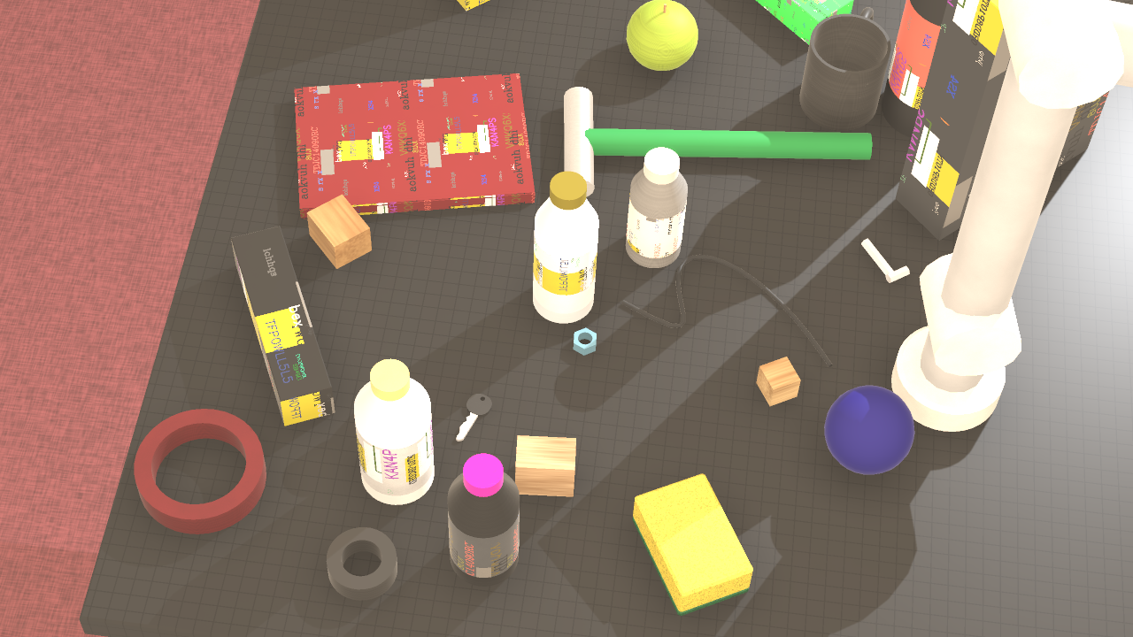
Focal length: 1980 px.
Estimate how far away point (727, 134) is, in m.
1.81
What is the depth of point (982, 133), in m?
1.67
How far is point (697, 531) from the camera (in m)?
1.56
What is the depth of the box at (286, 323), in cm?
165.0
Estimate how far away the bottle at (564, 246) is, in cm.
163.4
